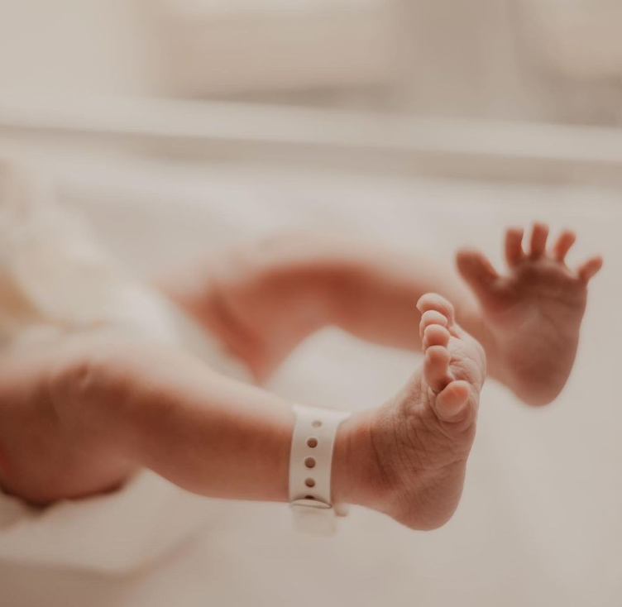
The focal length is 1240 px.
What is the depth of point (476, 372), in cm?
35.8
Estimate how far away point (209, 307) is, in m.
0.479
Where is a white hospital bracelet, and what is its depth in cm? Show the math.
Location: (313, 469)
Edges: (311, 532), (314, 408)
Size in the image = sqrt((314 - 311)^2 + (532 - 408)^2) = 124 px
Physical size ≈ 3.8 cm
Distance from the camera = focal length * physical size / size in the image = 1240 * 3.8 / 124 = 38.0 cm
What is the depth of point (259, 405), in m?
0.387
